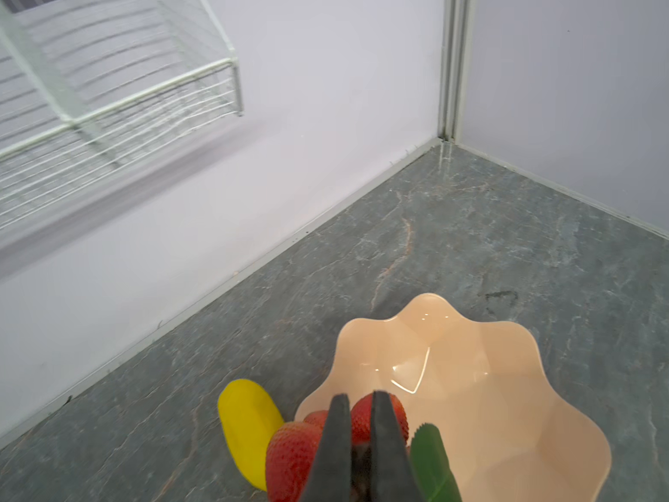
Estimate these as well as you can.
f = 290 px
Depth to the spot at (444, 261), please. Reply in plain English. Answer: The distance between the lens and the spot at (444, 261) is 42.5 cm.
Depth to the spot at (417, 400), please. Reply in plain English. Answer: The distance between the lens and the spot at (417, 400) is 31.5 cm.
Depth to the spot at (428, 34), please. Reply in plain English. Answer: The distance between the lens and the spot at (428, 34) is 51.5 cm.
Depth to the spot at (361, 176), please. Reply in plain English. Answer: The distance between the lens and the spot at (361, 176) is 58.7 cm.
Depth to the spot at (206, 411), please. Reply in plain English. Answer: The distance between the lens and the spot at (206, 411) is 37.2 cm.
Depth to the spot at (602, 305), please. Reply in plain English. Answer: The distance between the lens and the spot at (602, 305) is 33.8 cm.
